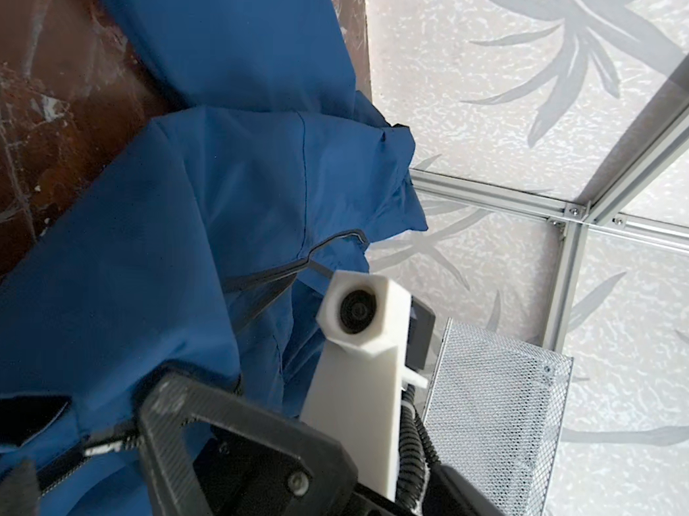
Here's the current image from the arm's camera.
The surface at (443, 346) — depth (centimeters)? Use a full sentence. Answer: The distance between the lens and the surface at (443, 346) is 82.1cm.
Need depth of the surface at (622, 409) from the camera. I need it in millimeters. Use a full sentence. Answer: The surface at (622, 409) sits 875mm from the camera.
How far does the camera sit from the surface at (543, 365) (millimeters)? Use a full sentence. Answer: The surface at (543, 365) is at a depth of 848mm.
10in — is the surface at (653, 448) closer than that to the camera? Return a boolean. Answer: False
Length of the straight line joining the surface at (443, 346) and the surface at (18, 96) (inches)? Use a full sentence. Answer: The 3D distance between the surface at (443, 346) and the surface at (18, 96) comes to 29.8in.
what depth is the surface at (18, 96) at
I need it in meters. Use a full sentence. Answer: The distance between the lens and the surface at (18, 96) is 0.145m.
